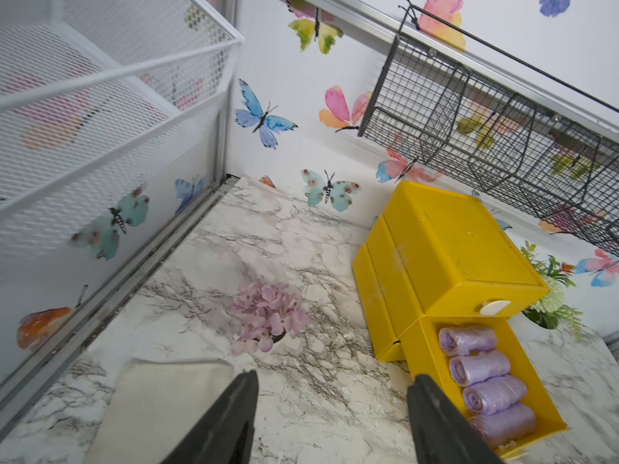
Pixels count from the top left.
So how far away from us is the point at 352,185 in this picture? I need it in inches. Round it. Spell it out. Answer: Twenty-five inches
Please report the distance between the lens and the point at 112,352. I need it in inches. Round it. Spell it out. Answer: Fourteen inches
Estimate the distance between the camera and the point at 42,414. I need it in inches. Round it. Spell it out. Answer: Twelve inches
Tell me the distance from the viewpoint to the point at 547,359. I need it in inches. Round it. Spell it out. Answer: Twenty-two inches
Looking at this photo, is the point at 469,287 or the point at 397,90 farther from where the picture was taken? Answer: The point at 397,90
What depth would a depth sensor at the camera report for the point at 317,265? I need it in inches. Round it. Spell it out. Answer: Twenty-two inches
